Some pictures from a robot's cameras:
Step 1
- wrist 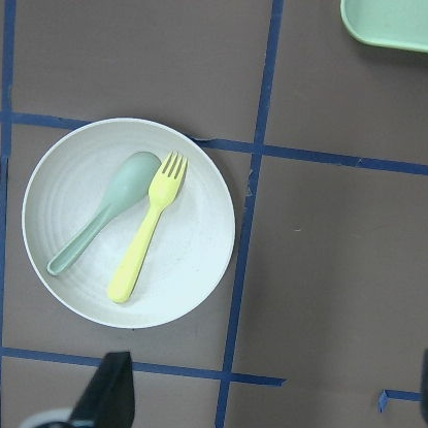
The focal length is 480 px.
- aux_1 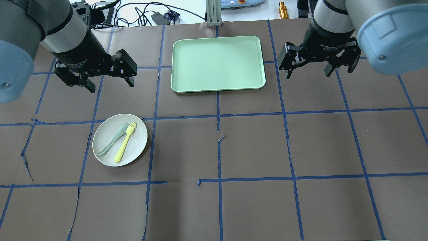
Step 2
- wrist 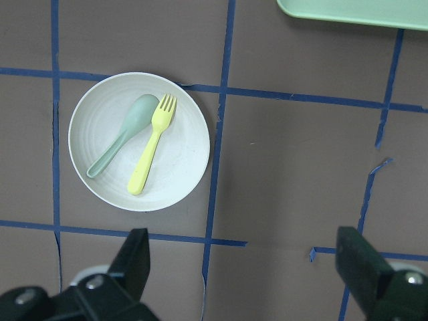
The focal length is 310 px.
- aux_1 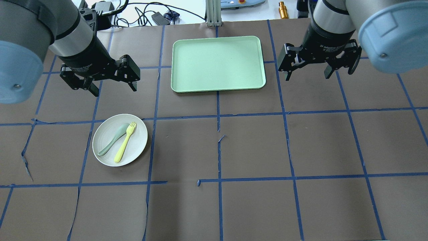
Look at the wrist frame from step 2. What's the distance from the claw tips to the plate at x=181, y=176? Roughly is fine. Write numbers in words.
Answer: Thirty-one centimetres
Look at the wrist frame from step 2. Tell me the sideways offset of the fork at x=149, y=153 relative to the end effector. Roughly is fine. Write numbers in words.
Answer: Left: twelve centimetres
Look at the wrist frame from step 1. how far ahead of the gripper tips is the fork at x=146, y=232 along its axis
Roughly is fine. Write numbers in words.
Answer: Thirty centimetres
